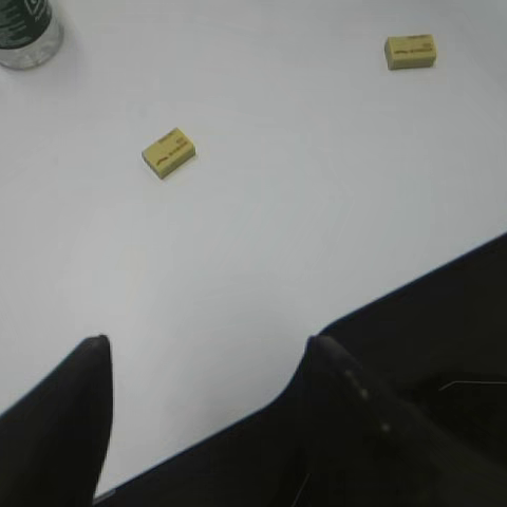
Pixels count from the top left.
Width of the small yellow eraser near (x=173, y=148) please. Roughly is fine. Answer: 3cm.
